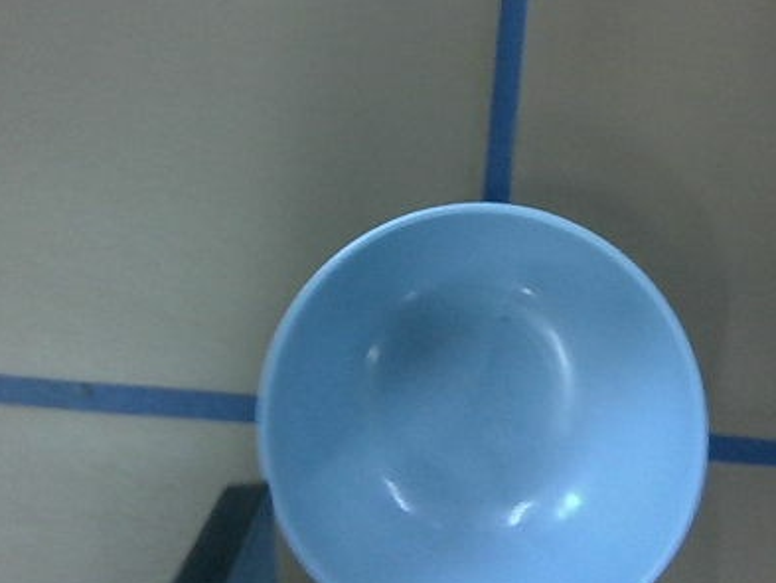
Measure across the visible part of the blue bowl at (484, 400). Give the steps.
Physical size: about 13.6 cm
Edges: (259, 422), (705, 422)
Apparent size = 705 - 259 = 446 px
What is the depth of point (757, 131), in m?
0.339
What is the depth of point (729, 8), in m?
0.339
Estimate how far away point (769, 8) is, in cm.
33.9
